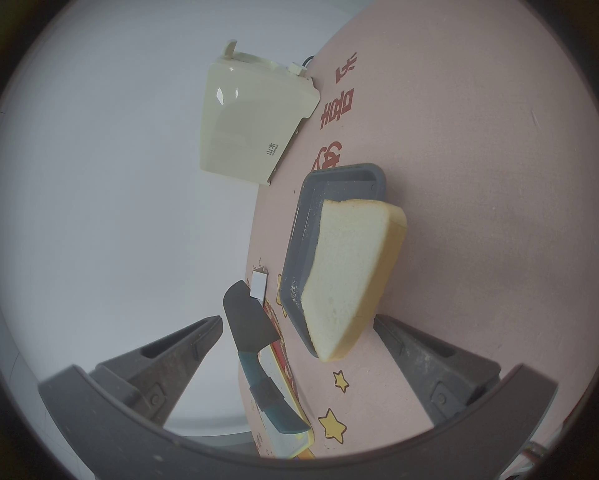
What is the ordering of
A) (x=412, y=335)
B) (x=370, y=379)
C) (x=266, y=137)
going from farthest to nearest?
(x=266, y=137), (x=370, y=379), (x=412, y=335)

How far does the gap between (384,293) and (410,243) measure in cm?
3.4

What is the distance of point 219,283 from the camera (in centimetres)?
47.9

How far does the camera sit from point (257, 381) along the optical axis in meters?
0.15

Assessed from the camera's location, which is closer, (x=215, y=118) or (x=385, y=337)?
(x=385, y=337)

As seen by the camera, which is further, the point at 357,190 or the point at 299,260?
the point at 299,260

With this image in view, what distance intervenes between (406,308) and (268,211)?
0.31m

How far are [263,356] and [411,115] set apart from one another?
0.39m

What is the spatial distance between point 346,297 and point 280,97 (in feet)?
0.82

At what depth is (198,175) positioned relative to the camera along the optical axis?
1.262 feet

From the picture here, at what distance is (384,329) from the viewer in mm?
79

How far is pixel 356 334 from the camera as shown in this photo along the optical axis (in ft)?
0.26

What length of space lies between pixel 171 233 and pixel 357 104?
50.9 cm

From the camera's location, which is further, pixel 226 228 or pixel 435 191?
pixel 226 228

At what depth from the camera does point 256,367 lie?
0.540 feet

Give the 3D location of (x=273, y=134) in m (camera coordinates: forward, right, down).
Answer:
(0.233, -0.041, -0.169)

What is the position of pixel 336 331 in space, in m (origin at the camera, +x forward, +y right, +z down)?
(0.084, 0.022, 0.053)

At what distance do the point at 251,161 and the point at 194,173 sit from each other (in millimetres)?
223

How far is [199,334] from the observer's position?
69 mm

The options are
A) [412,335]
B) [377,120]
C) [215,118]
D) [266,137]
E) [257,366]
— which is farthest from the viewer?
[266,137]

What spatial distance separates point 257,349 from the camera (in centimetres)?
19.2

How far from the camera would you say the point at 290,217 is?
8.98 inches

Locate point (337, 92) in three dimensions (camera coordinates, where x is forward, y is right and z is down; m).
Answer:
(0.153, 0.047, -0.179)
